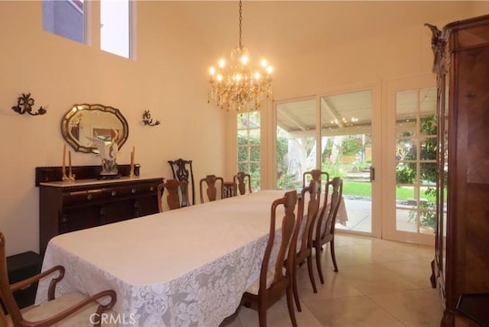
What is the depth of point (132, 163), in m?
3.545
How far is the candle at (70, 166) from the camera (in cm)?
298.7
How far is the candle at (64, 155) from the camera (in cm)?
294.7
